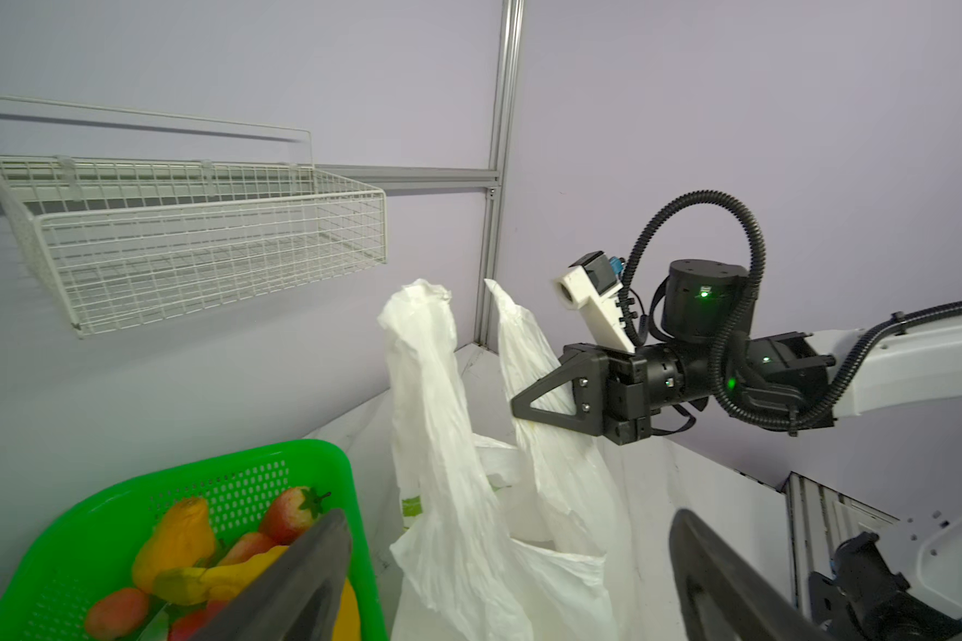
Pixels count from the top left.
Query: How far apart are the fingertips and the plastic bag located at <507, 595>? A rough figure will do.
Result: 16 cm
